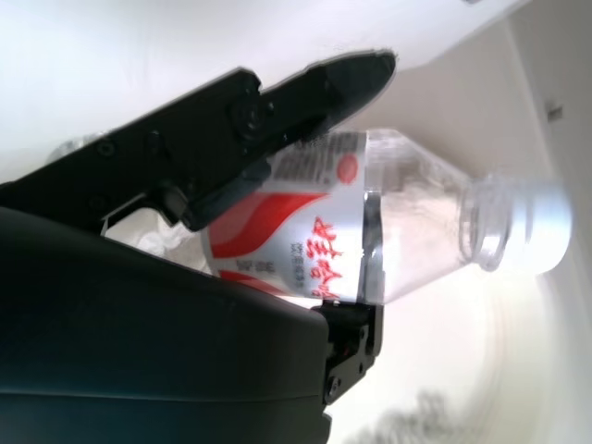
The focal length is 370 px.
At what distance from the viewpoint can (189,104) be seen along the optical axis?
0.249ft

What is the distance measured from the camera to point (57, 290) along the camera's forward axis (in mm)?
47

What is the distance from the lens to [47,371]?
0.045 meters

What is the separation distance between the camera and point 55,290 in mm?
47

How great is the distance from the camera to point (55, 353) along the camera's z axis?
4.6 cm

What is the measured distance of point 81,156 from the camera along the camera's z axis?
0.067 metres

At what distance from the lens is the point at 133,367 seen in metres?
0.053

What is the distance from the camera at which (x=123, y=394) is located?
52 mm
